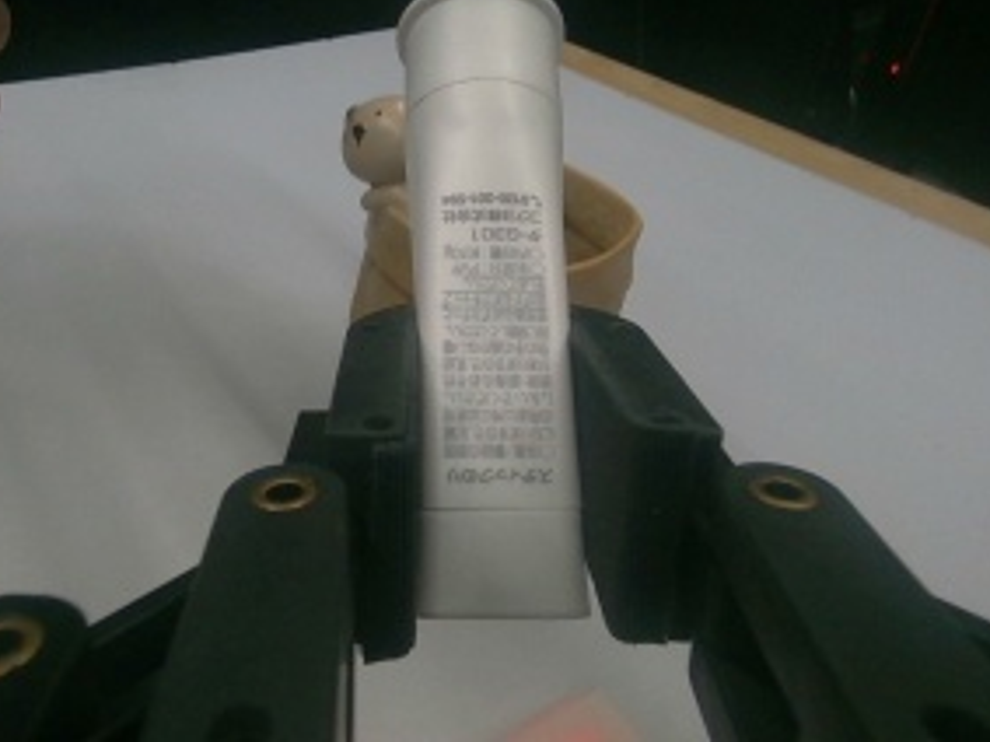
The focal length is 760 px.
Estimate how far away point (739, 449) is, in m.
0.249
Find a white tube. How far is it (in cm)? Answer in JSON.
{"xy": [484, 22], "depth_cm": 9.5}
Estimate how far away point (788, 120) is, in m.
1.537
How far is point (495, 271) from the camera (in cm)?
8.6
